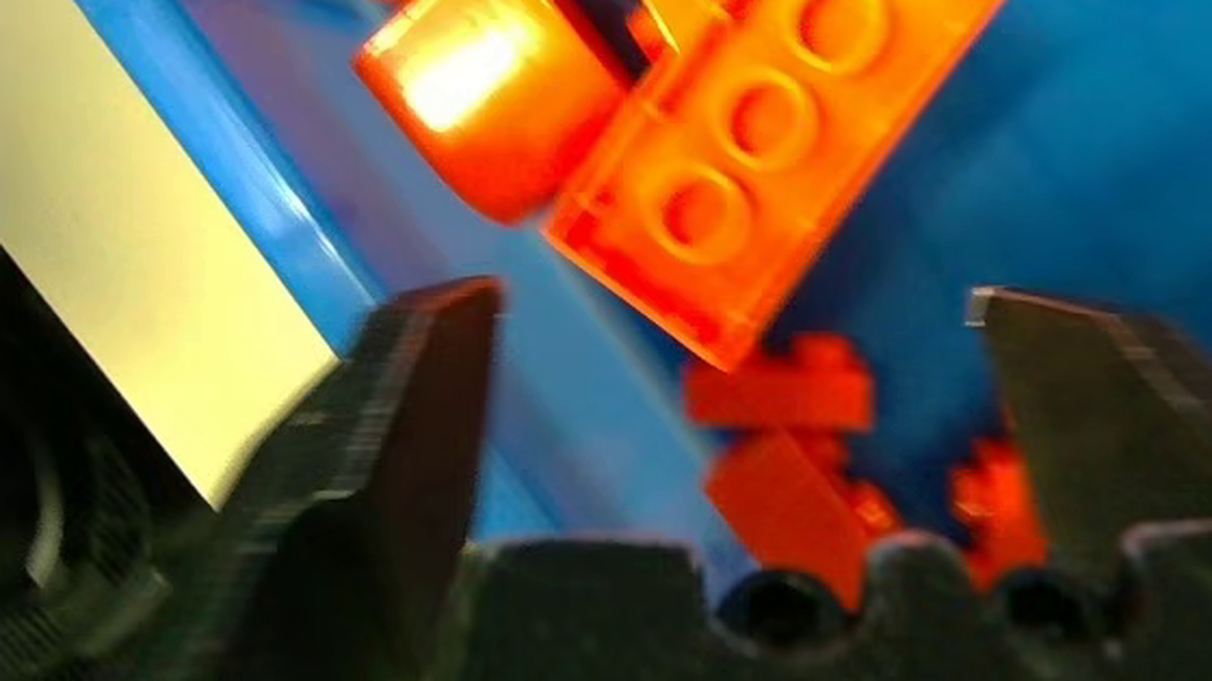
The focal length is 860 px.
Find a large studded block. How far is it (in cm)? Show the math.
Location: (782, 102)
Opposite edges: (681, 46), (870, 181)
Apparent size = √((870 - 681)² + (181 - 46)²) = 232 px
Real size ≈ 3.0 cm
Distance from the camera = focal length × real size / apparent size = 860 × 3.0 / 232 = 11.1 cm
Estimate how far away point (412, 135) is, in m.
0.124
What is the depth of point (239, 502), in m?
0.062
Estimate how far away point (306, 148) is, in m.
0.104
